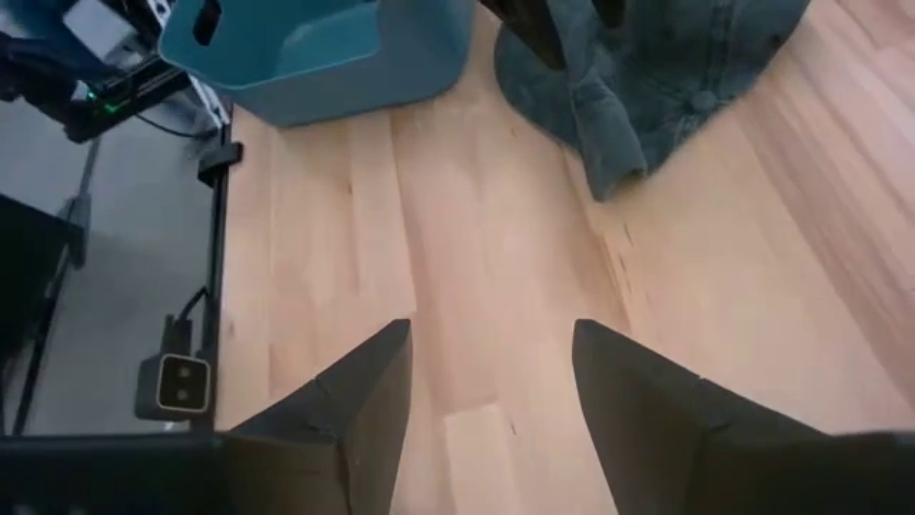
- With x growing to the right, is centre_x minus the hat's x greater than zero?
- no
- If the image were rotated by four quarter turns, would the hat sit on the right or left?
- right
